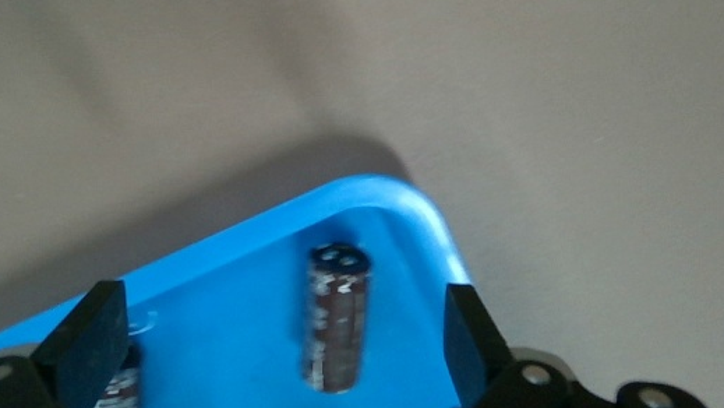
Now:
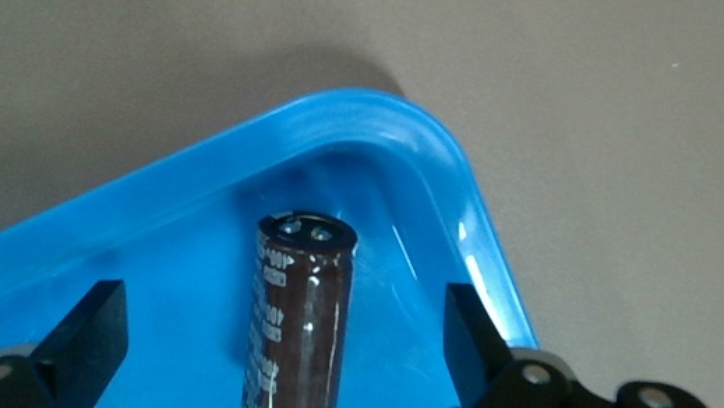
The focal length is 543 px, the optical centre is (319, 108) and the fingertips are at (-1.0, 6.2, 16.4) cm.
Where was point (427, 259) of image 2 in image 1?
[423, 277]
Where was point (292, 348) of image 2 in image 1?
[332, 333]
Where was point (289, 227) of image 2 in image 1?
[328, 255]
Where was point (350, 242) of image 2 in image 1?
[368, 266]
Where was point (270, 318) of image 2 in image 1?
[316, 315]
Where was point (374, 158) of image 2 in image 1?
[383, 215]
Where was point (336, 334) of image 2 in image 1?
[361, 324]
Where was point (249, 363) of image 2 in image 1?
[302, 342]
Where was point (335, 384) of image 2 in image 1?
[361, 355]
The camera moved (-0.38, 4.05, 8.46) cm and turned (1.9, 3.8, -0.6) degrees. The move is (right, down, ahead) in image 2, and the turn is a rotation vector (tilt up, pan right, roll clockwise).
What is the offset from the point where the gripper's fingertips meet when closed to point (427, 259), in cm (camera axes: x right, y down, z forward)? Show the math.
In image 1: (423, 277)
Lens distortion: small
Without the rotation = (423, 277) rotated by (-1.9, -3.8, 0.6) degrees = (385, 296)
Shift in x = 385 - 427 = -42 px
Pixels from centre = 385 - 319 = 66 px
Depth = (focal length * move right - pixels from centre * move ahead) / shift = (543 * (-0.38) - 66 * 8.46) / (-42) = (-206.34 - 558.36) / (-42) = -764.7 / (-42) = 18.2 cm
Right of the camera = (x - centre x) * depth / focal length = (427 - 319) * 18.2 / 543 = 3.6 cm
Down from the camera = (y - centre y) * depth / focal length = (259 - 108) * 18.2 / 543 = 5.1 cm
From the fingertips = (right, down, depth) - fingertips = (3.6, 5.1, 18.2) - (-1.0, 6.2, 16.4) = (4.6, -1.1, 1.8) cm
Between the fingers? no
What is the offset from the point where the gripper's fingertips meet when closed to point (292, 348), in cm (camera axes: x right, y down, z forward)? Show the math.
In image 1: (332, 333)
Lens distortion: small
Without the rotation = (332, 333) rotated by (-1.9, -3.8, 0.6) degrees = (293, 355)
Shift in y = 355 - 348 = 7 px, too small to triangulate
Depth ≈ 14.6 cm
Right of the camera = (x - centre x) * depth / focal length = (292 - 319) * 14.6 / 543 = -0.7 cm
Down from the camera = (y - centre y) * depth / focal length = (348 - 108) * 14.6 / 543 = 6.5 cm
From the fingertips = (right, down, depth) - fingertips = (-0.7, 6.5, 14.6) - (-1.0, 6.2, 16.4) = (0.3, 0.3, -1.8) cm
Between the fingers? yes
